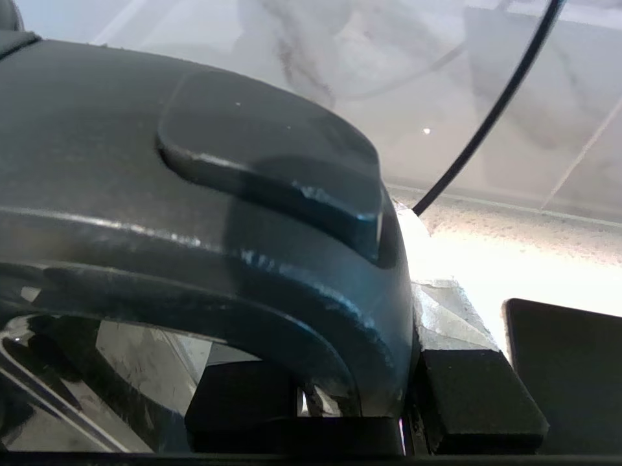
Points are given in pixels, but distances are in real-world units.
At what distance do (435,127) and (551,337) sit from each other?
0.685 feet

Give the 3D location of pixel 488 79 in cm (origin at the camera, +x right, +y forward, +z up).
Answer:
(12.0, 28.4, 10.3)

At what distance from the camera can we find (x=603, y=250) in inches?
15.19

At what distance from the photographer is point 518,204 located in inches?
14.33

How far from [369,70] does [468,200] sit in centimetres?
15.2

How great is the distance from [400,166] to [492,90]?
0.087 meters

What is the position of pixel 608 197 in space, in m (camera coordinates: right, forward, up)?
(0.245, 0.347, 0.030)

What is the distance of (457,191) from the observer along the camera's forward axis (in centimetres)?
36.2

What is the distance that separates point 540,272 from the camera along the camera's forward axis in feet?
1.305

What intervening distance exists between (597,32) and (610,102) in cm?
5.5

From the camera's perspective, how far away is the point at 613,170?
327 mm

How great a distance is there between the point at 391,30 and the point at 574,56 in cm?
11.7

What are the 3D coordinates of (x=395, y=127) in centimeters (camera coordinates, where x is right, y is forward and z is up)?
(6.4, 31.9, 8.0)

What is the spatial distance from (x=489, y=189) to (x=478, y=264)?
0.079 metres

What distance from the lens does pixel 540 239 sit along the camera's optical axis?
0.386 metres

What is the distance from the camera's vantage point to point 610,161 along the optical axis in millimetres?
322

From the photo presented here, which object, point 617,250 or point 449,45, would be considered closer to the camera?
point 449,45

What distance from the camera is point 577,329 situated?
367 millimetres

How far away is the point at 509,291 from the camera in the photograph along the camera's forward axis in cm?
39.2
